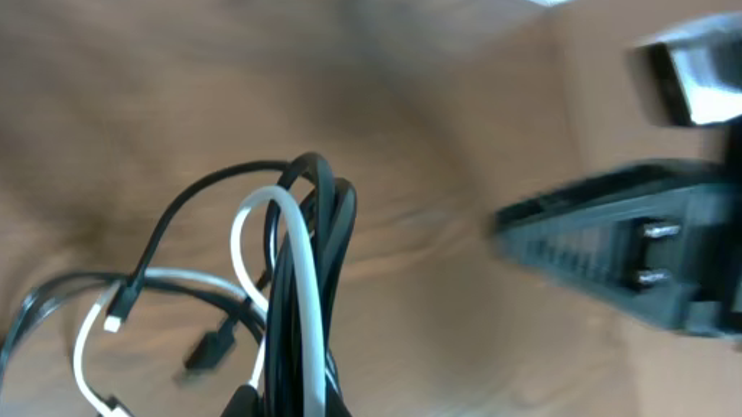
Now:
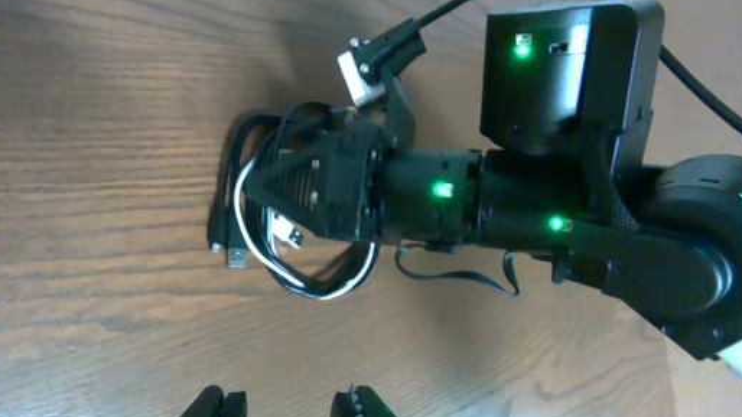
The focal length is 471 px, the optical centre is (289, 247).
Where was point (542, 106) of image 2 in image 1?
moved
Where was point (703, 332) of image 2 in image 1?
moved
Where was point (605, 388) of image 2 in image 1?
[578, 393]
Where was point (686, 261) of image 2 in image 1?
moved
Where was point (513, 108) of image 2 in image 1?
moved
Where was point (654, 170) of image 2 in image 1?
moved
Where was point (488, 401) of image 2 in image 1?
[471, 415]
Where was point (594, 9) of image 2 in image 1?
moved
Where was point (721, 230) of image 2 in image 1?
moved
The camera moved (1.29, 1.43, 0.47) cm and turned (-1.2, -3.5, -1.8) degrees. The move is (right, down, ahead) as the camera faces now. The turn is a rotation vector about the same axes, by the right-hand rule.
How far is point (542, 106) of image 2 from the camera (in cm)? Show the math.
Match in image 1: it moved, so can't triangulate
Depth by eye ~ 20.8 cm
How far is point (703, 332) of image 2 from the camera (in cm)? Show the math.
Match in image 1: it moved, so can't triangulate
Depth by eye ~ 19.6 cm
